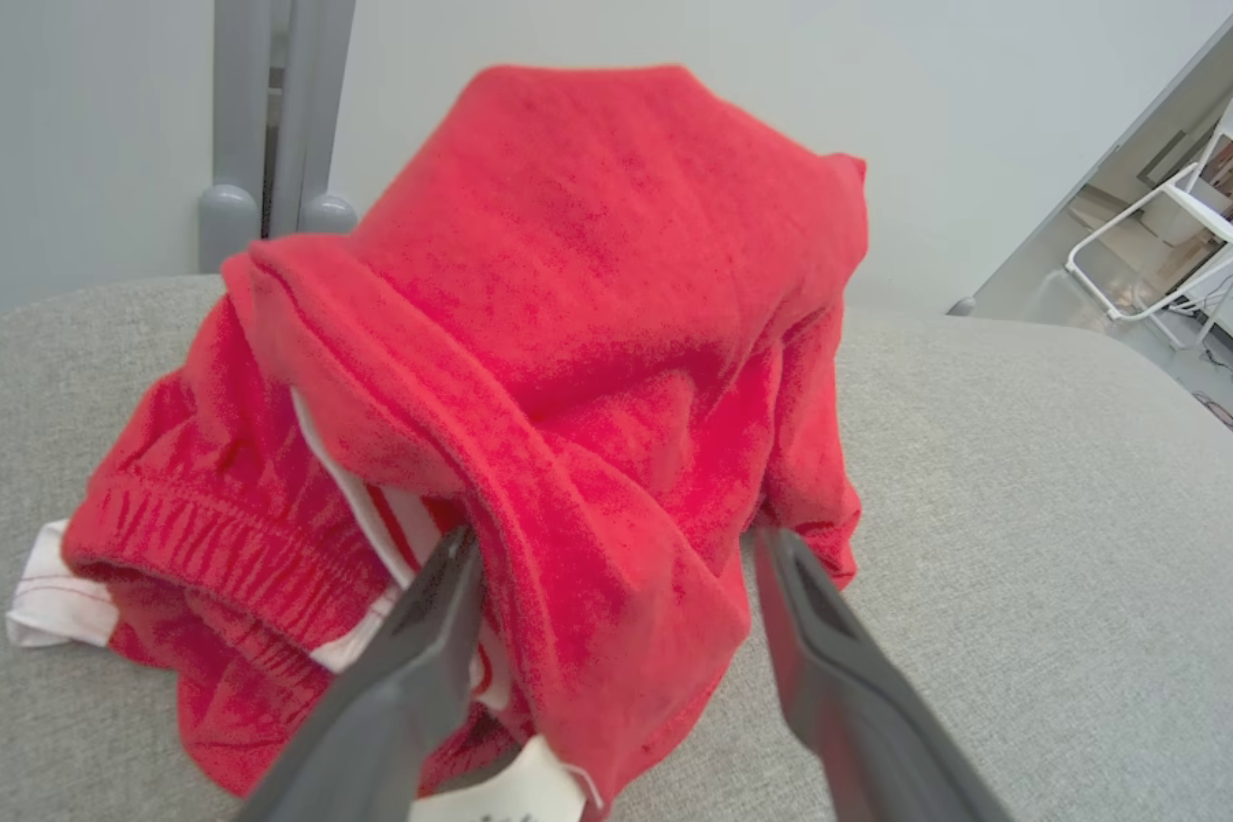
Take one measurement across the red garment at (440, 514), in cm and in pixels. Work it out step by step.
Actual span ~ 19.2 cm
Edges: (193, 755), (812, 153)
Apparent span = sqrt((812 - 193)**2 + (755 - 153)**2) = 863 px
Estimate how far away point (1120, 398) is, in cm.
60.0
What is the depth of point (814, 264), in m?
0.14
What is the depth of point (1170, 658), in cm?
33.2
